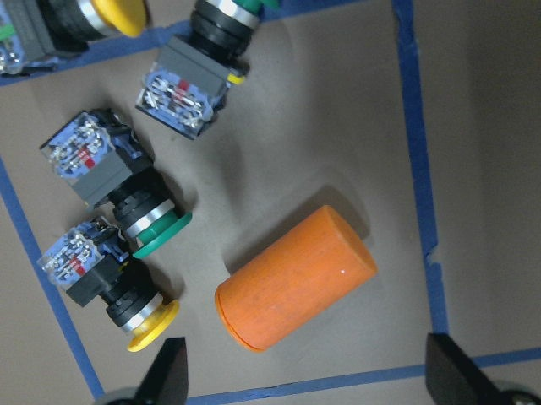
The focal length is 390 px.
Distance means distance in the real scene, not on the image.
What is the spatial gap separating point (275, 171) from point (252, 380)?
0.15 meters

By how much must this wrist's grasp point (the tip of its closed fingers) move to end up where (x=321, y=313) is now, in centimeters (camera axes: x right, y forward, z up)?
(1.9, 9.1, -1.3)

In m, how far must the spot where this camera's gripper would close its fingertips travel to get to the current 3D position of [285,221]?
0.09

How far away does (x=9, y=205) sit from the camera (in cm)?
23.9

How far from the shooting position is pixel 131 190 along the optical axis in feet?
0.67

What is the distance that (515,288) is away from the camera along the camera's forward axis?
238 millimetres

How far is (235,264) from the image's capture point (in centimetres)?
24.4

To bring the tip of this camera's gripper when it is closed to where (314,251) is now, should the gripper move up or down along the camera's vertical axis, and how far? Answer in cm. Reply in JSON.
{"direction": "up", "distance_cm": 3.4}

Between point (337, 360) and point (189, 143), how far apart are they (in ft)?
0.56

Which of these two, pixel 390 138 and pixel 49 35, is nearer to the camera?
pixel 49 35

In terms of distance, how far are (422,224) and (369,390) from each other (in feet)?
0.41

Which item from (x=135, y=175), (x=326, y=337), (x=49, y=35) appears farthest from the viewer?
(x=326, y=337)

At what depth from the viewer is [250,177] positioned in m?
0.23

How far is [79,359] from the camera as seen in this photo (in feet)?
0.90

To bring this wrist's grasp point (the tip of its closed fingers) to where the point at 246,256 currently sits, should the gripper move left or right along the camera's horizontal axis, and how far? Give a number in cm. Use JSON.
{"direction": "left", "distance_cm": 2.9}

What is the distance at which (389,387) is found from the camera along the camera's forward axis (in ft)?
0.88

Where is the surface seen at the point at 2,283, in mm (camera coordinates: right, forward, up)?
(-178, 257, -53)

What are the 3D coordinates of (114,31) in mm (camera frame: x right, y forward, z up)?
(-75, 185, 82)

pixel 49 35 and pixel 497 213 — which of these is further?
pixel 497 213

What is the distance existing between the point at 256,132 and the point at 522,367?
230 mm

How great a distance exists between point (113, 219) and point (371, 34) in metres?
0.18

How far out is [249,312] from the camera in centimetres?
20.4

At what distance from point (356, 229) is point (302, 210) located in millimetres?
34

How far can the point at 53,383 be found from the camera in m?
0.28

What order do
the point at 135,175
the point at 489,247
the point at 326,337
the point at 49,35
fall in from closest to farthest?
1. the point at 49,35
2. the point at 135,175
3. the point at 489,247
4. the point at 326,337

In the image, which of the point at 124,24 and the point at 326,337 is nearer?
the point at 124,24

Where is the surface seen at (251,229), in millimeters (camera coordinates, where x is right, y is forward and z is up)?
(-13, 236, -16)
